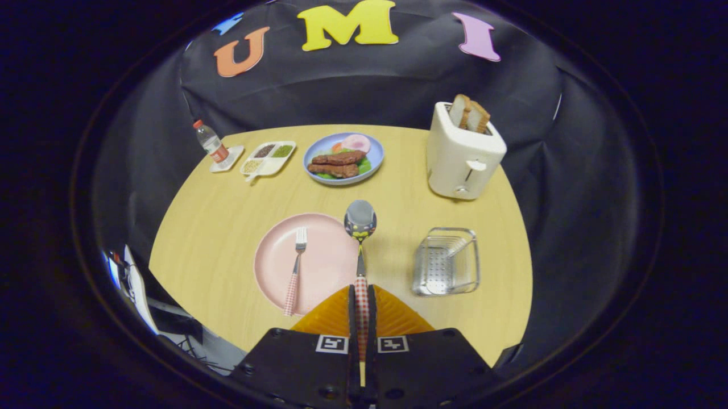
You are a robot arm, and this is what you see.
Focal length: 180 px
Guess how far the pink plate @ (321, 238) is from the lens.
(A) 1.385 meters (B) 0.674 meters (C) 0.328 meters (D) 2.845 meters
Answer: (C) 0.328 meters
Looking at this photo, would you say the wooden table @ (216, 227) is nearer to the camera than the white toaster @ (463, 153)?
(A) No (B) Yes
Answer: (A) No
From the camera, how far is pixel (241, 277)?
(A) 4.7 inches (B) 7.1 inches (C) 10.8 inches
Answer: (C) 10.8 inches
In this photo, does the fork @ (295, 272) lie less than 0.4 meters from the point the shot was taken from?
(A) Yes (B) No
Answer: (A) Yes
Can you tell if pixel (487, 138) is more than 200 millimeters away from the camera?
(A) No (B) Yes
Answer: (B) Yes
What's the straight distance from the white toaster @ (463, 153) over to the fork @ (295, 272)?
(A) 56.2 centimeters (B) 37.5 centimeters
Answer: (B) 37.5 centimeters
